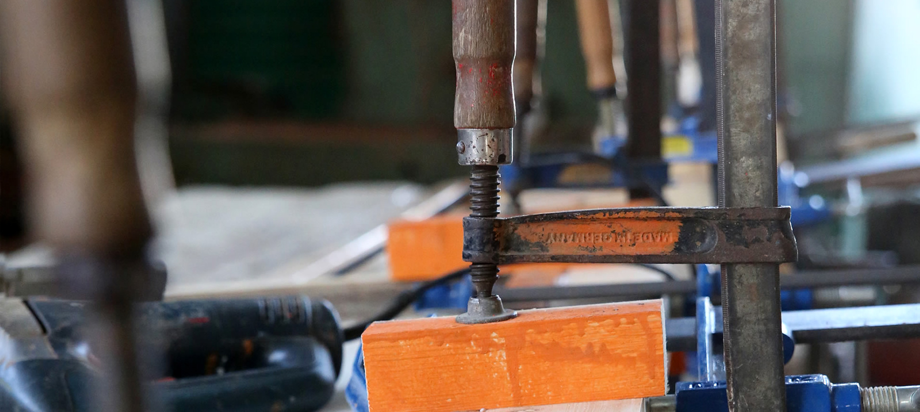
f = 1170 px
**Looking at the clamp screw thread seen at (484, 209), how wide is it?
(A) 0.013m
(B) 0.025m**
A

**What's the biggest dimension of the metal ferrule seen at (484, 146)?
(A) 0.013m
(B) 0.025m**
B

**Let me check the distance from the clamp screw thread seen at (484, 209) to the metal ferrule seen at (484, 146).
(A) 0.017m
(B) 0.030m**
B

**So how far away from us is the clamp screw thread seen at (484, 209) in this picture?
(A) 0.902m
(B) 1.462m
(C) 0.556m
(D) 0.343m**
C

